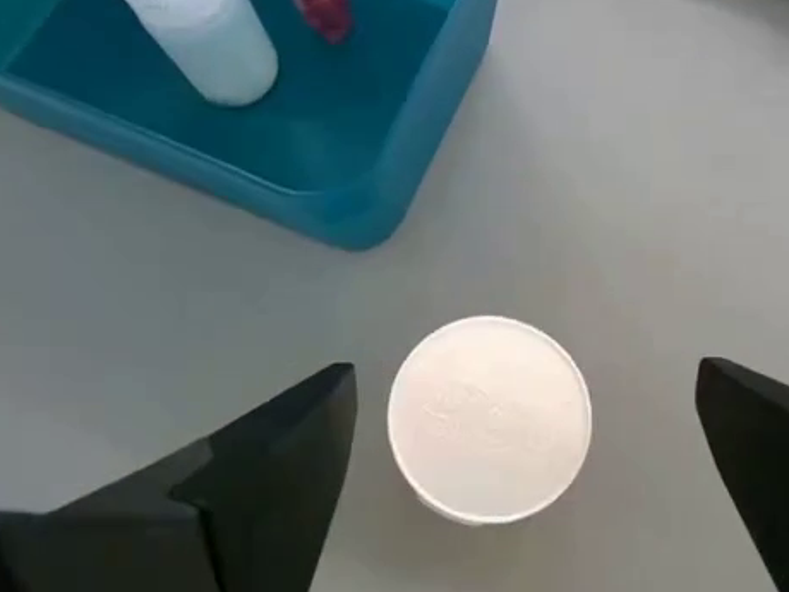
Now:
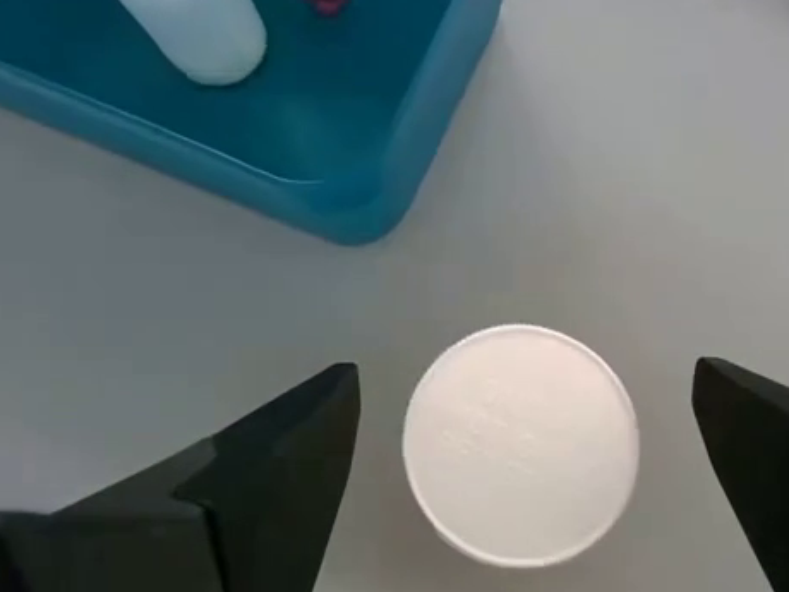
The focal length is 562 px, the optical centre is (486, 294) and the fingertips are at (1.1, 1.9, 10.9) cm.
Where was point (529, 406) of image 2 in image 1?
[497, 386]
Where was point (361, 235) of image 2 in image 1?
[361, 242]
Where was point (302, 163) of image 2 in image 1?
[307, 176]
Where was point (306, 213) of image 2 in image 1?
[310, 221]
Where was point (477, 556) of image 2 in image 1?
[451, 515]
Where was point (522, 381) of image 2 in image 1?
[491, 365]
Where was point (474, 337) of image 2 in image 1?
[449, 327]
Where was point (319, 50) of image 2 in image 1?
[325, 75]
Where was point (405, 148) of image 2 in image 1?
[400, 161]
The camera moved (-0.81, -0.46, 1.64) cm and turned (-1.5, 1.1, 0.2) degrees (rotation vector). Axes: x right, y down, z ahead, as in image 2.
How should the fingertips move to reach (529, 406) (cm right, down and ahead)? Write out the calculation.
Same point in image 1: (497, 386)
Lens distortion: small
Corrected for the turn = (497, 386) rotated by (1.5, -1.1, -0.2) degrees = (486, 371)
Parallax in x = 486 - 529 = -43 px
Pixels from centre = 486 - 486 = 0 px
Depth = (focal length × move right - pixels from centre × move ahead) / parallax = (562 × (-0.81) - 0 × 1.64) / (-43) = (-455.22 - 0) / (-43) = -455.22 / (-43) = 10.6 cm
Right of the camera = (x - centre x) × depth / focal length = (529 - 486) × 10.6 / 562 = 0.8 cm
Down from the camera = (y - centre y) × depth / focal length = (406 - 294) × 10.6 / 562 = 2.1 cm
Offset = (right, down, depth) - fingertips = (0.8, 2.1, 10.6) - (1.1, 1.9, 10.9) = (-0.3, 0.2, -0.3) cm
Between the fingers? yes
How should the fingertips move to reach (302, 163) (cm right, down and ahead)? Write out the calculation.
Same point in image 1: (307, 176)
Lens distortion: small
Corrected for the turn = (307, 176) rotated by (1.5, -1.1, -0.2) degrees = (294, 160)
Parallax in x = 294 - 302 = -8 px, too small to triangulate
Estimated depth ≈ 18.8 cm
Right of the camera = (x - centre x) × depth / focal length = (302 - 486) × 18.8 / 562 = -6.2 cm
Down from the camera = (y - centre y) × depth / focal length = (163 - 294) × 18.8 / 562 = -4.4 cm
Offset = (right, down, depth) - fingertips = (-6.2, -4.4, 18.8) - (1.1, 1.9, 10.9) = (-7.3, -6.3, 7.9) cm
Between the fingers? no
